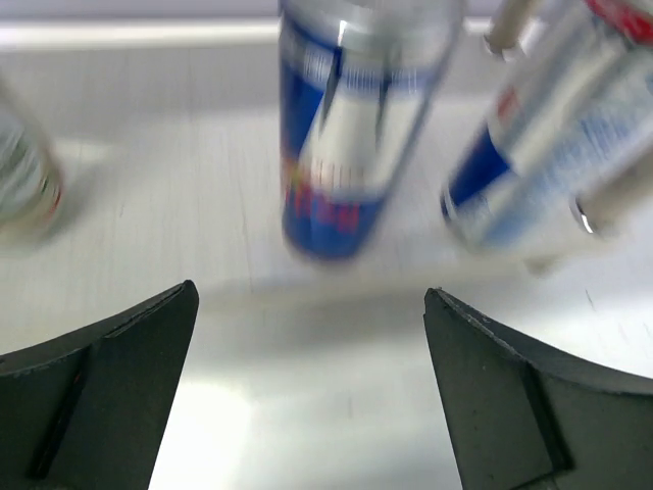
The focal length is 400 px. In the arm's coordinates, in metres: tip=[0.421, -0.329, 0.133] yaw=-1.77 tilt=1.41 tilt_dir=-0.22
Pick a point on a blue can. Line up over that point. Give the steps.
Blue can: pixel (361, 66)
Going straight down, the gripper lands at: (291, 367)
Offset right in the picture ≈ 0.005 m
Offset up in the picture ≈ 0.032 m
Picture right, in the arm's axes = (cos(yaw), sin(yaw)) = (cos(-1.77), sin(-1.77)) = (-0.198, -0.980)
Picture up, in the arm's axes = (-sin(yaw), cos(yaw)) = (0.980, -0.198)
Move = offset right × picture right + offset up × picture up = 0.005 × (-0.198, -0.980) + 0.032 × (0.980, -0.198) = (0.030, -0.011) m
Target = tip + move = (0.421, -0.329) + (0.030, -0.011) = (0.451, -0.340) m
Distance to move = √(0.030² + (-0.011)²) = 0.032 m
Lined up to begin with (within 0.02 m)? 0.032 ≥ 0.02, so no
